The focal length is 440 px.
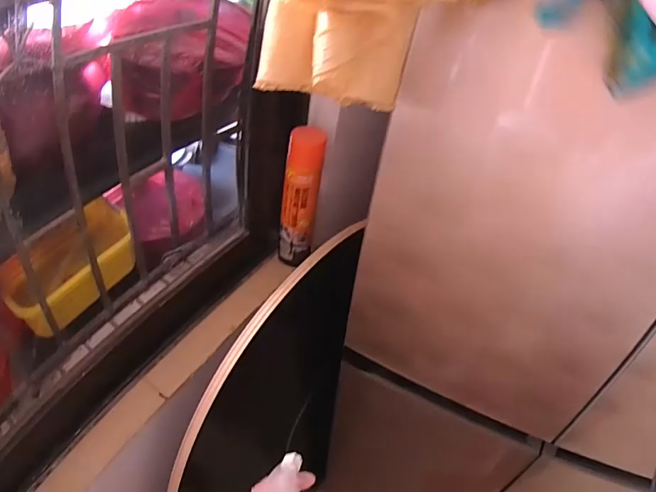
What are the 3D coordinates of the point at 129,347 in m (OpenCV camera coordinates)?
(-0.362, 0.176, 0.710)

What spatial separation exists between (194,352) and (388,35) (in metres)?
0.567

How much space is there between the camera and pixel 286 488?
413 millimetres

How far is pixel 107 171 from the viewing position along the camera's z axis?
0.821m

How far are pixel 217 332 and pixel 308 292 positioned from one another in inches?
7.41

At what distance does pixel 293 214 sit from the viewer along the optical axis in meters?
0.793

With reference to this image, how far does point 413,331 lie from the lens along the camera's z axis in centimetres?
62.4

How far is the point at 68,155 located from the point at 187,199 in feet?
1.367

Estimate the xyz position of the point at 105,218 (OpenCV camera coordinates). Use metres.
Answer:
(-0.453, -0.048, 0.801)

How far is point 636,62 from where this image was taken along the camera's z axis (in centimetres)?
28.3

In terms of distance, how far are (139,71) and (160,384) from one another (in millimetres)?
512

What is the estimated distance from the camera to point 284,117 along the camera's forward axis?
2.383ft

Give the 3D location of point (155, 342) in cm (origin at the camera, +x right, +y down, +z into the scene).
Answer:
(-30.8, 16.5, 71.3)

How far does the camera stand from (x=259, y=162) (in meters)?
0.738

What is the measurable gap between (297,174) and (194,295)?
0.295 meters

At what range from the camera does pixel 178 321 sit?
0.748 metres

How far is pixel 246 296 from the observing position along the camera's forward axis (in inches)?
31.53
